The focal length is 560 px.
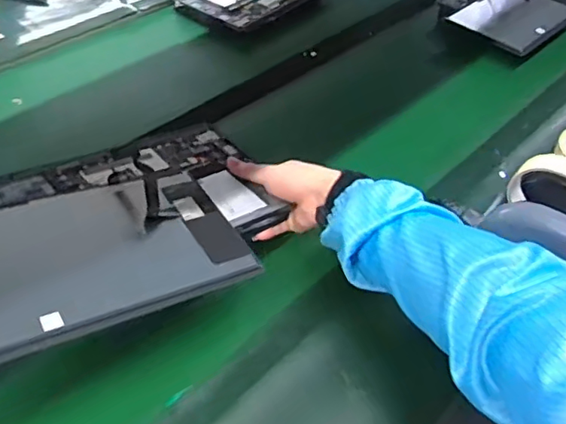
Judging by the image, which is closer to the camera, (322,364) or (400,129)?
(322,364)

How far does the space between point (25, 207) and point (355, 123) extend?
1.501ft

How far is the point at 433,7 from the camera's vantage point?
1.01 metres

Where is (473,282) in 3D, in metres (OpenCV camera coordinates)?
(0.140, 0.051, 0.402)

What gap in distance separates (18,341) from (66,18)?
0.79 meters

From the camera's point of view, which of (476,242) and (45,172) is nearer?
(476,242)

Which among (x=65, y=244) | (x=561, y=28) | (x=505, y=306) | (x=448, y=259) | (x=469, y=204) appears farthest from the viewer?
(x=561, y=28)

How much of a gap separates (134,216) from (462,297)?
308 millimetres

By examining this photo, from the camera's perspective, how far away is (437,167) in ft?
2.49

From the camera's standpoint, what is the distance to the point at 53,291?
1.489 ft

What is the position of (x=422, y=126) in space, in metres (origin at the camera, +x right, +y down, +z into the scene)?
(0.194, -0.118, 0.760)

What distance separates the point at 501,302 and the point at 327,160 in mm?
511

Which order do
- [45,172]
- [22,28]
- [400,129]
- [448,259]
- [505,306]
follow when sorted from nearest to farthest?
[505,306], [448,259], [45,172], [400,129], [22,28]

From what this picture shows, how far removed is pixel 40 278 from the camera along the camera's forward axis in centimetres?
46.1

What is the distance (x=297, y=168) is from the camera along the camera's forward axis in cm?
58.6

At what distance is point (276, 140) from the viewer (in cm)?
85.9

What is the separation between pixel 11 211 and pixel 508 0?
894 mm

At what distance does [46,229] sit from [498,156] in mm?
542

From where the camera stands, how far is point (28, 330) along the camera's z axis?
0.42 meters

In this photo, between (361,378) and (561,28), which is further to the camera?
(561,28)

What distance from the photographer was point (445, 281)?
0.42 metres

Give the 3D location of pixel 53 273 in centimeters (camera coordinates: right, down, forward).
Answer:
(-17.9, 4.8, 46.8)

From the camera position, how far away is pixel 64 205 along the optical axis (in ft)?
1.75
